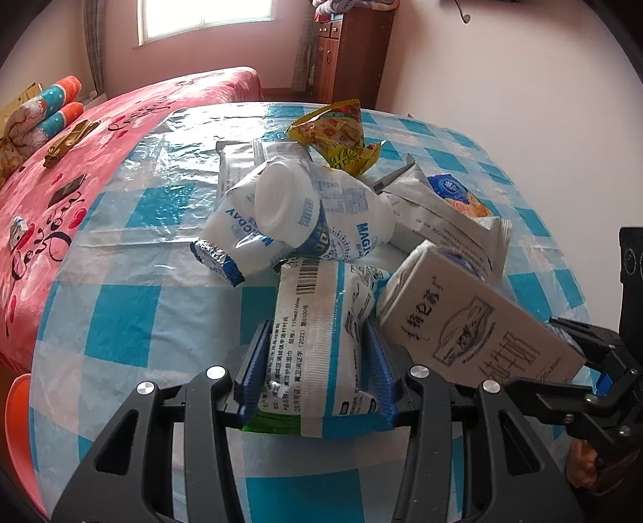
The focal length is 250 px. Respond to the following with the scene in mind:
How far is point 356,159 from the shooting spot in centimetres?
20.2

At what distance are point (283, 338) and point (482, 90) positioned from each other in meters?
0.925

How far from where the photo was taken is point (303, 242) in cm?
10.6

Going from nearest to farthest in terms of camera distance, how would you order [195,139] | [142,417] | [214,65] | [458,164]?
[142,417] < [195,139] < [458,164] < [214,65]

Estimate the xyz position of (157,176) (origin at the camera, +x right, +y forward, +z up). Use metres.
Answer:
(-0.168, 0.203, 0.087)

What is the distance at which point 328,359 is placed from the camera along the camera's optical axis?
92 mm

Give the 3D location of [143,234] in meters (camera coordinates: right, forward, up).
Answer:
(-0.141, 0.159, 0.022)

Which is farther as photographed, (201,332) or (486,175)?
(486,175)

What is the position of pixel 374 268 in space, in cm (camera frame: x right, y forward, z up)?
(2.7, 12.7, -0.4)

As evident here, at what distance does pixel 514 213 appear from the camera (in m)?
0.256

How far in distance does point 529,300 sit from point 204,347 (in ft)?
0.871

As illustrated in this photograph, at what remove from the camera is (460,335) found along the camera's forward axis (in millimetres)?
98

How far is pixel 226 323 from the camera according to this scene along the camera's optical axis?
131 mm

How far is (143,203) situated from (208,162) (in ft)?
0.263

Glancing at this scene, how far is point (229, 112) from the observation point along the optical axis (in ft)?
1.031

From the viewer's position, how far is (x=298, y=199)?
0.102m

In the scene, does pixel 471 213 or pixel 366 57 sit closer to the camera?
pixel 471 213

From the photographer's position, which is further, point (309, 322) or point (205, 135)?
point (205, 135)

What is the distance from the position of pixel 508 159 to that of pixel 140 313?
2.766 ft

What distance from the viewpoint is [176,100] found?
0.645 meters

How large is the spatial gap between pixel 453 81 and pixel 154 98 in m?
1.275

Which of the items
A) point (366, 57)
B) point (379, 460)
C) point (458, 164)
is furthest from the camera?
point (366, 57)

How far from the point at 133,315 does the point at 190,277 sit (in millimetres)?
47
